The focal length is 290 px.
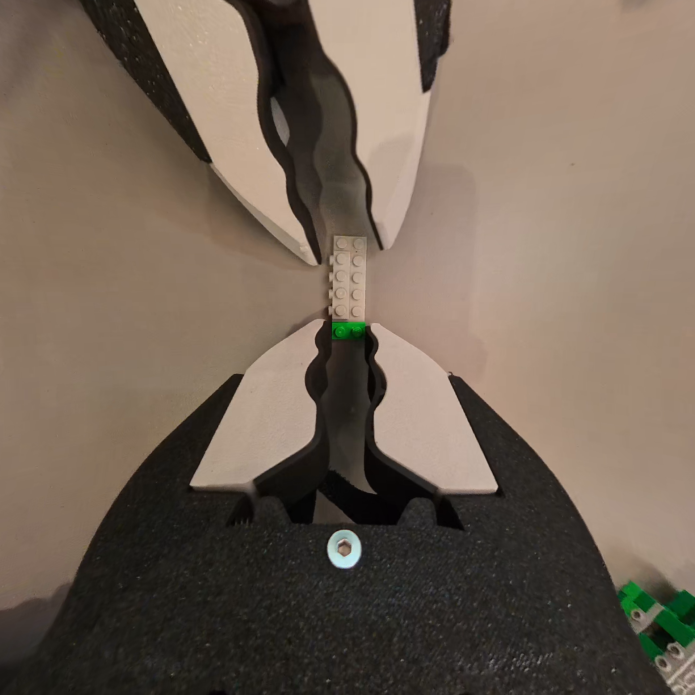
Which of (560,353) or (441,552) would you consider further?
(560,353)

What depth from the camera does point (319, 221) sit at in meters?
0.14

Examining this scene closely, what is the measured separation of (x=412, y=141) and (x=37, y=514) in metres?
0.23

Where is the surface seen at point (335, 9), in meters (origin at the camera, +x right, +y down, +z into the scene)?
(-0.003, -0.088, 0.076)

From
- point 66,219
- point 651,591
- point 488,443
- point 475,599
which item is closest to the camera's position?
point 475,599

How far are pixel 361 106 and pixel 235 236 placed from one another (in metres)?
0.08

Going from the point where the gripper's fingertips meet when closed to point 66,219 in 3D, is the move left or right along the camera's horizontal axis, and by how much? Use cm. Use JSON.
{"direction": "left", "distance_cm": 13.2}

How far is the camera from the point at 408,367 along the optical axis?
0.10 meters

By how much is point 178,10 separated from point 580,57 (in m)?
0.18

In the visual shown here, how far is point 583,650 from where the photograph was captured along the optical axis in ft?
0.13

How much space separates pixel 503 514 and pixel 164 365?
0.490ft

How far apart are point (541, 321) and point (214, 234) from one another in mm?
171

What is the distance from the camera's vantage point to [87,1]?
75 mm

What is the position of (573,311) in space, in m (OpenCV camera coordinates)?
(0.118, -0.019, 0.152)

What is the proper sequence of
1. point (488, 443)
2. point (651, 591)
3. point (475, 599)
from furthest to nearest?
point (651, 591)
point (488, 443)
point (475, 599)

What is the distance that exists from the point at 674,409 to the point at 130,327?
0.934ft

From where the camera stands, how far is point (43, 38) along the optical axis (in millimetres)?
132

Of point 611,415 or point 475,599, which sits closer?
point 475,599

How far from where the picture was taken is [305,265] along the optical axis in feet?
0.47

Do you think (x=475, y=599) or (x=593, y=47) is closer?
(x=475, y=599)

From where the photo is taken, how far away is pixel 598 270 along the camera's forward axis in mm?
151

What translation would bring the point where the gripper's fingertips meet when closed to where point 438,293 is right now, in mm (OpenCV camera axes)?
(46, -18, 5)

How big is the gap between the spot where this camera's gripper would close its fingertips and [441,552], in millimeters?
105

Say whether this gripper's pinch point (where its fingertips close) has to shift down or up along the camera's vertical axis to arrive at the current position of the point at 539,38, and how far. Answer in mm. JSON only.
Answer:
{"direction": "up", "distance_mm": 142}

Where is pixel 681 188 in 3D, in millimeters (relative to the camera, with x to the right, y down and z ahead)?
(173, -82, 151)

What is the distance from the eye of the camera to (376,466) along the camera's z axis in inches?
2.78

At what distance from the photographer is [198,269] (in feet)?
0.47
